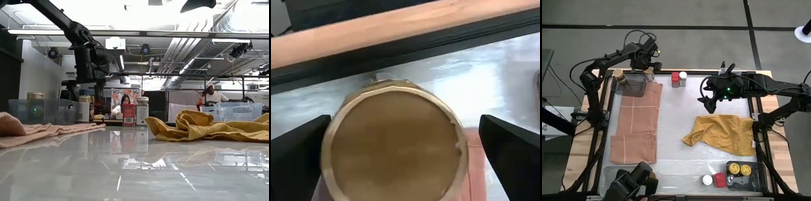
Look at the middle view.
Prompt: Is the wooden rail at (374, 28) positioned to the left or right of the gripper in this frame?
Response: Left.

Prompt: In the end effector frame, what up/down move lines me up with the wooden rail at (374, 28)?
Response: 4.2 cm up.

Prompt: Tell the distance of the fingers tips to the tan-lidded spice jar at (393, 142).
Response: 2.7 cm.

